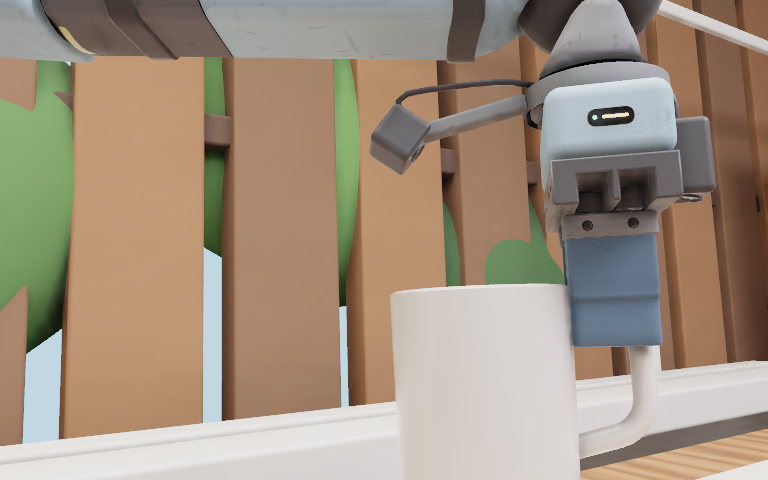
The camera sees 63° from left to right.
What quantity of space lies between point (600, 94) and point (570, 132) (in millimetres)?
21

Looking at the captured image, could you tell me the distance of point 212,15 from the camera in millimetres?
307

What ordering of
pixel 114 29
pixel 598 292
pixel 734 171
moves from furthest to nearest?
pixel 734 171
pixel 114 29
pixel 598 292

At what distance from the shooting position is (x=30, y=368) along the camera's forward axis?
104.7cm

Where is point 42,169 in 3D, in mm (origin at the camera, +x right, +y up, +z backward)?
(-521, 108, -965)

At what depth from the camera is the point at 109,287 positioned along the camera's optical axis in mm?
1006

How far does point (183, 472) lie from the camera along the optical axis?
66.1 centimetres

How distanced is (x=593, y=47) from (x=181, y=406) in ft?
3.085

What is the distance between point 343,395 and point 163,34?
1.110 metres

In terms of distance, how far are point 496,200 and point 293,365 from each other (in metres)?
0.625

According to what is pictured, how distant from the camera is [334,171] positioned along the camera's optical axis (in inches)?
49.38

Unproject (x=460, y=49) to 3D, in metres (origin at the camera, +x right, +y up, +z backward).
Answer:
(0.040, 0.100, -0.331)

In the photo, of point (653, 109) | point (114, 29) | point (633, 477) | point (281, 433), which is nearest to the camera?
point (653, 109)

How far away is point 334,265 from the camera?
122.8cm

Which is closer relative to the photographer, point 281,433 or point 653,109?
point 653,109

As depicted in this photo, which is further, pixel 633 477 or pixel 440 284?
pixel 440 284

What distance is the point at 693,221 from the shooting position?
1.898 meters

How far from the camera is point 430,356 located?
282mm

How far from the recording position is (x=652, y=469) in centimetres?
74.6

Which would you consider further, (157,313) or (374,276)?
(374,276)

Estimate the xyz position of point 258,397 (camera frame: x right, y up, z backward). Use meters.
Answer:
(-0.221, -0.278, -1.114)

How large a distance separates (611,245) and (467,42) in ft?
0.409

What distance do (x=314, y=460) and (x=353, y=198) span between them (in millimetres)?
647
